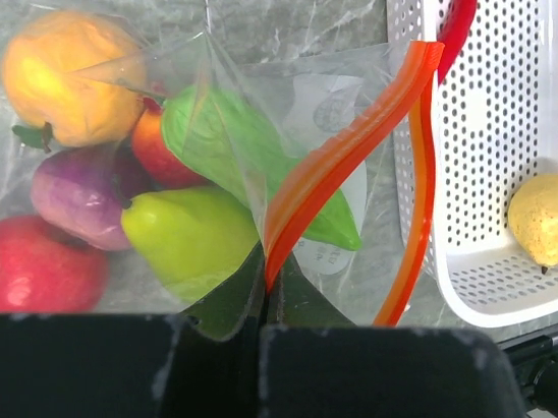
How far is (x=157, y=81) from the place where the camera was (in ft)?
0.844

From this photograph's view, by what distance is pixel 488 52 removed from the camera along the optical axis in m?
0.374

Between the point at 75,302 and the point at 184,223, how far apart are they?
9.3cm

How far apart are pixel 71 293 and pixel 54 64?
0.424ft

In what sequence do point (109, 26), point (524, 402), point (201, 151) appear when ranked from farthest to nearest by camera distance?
point (524, 402)
point (109, 26)
point (201, 151)

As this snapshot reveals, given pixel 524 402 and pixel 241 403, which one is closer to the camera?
pixel 241 403

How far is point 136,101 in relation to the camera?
0.237 m

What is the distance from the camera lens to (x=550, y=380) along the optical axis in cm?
45.0

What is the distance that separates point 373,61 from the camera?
0.331 m

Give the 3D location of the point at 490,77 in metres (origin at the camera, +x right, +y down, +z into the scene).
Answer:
(0.206, -0.128, 0.378)

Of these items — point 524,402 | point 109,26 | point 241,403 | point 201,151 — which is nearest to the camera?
point 241,403

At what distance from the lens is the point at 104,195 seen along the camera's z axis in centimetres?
22.7

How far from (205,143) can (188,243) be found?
0.054 metres

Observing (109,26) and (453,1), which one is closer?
(109,26)

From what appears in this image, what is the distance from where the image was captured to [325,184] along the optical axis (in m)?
0.116

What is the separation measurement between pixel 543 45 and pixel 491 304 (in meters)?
0.270

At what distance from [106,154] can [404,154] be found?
9.48 inches

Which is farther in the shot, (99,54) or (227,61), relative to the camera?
(227,61)

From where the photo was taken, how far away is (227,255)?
0.216m

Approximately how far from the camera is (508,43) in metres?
0.376

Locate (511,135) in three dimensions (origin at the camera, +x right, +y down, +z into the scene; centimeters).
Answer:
(23.9, -7.5, 39.8)

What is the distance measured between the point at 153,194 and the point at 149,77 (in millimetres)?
86

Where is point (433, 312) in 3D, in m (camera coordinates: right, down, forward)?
(0.162, 0.109, 0.413)
